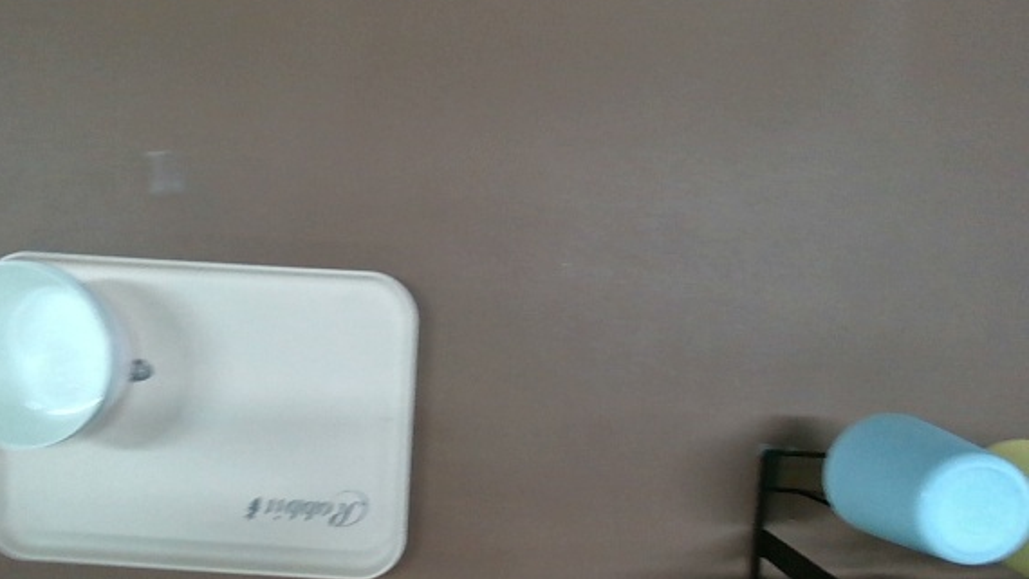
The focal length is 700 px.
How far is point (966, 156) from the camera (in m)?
0.480
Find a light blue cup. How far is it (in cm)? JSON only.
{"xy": [910, 484], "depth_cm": 35.7}
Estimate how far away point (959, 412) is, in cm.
49.8
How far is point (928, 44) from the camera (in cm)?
47.3
